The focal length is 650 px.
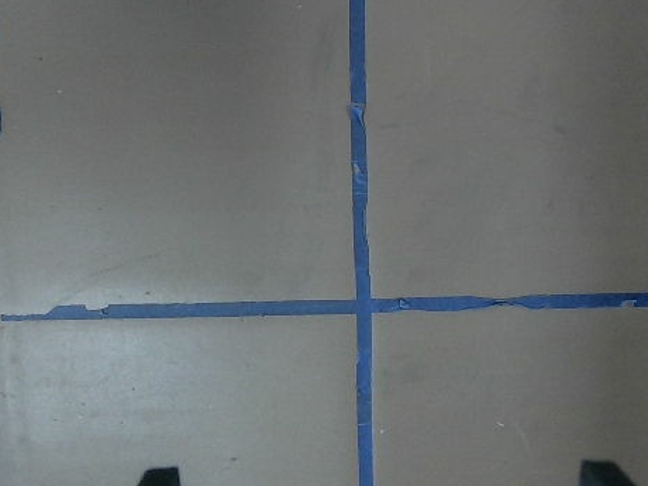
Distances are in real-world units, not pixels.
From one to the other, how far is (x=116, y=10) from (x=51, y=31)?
0.045m

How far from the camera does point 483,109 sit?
0.420 meters

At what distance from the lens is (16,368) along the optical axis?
0.458 metres

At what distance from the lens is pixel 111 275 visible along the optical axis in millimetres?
446

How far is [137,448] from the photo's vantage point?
1.526 ft

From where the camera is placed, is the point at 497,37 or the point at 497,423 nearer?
the point at 497,37

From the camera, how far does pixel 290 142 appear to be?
16.84 inches

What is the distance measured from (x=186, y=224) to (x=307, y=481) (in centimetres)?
20.1

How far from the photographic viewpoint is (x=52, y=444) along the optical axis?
467 mm

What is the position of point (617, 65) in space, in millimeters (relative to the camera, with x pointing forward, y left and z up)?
(413, -188, 114)

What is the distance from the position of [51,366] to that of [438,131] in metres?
0.311

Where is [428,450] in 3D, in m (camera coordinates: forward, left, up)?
(0.458, -0.074, -0.146)

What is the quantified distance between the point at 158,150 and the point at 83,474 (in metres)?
0.239

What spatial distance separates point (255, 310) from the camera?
447 mm

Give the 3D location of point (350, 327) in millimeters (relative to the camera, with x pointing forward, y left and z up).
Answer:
(446, -18, -58)

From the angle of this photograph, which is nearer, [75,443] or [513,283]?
[513,283]

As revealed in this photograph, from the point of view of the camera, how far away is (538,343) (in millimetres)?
444

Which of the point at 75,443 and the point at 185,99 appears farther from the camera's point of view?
the point at 75,443

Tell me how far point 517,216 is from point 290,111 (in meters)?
0.165

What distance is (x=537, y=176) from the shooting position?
42.6cm

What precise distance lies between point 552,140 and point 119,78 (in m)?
0.285
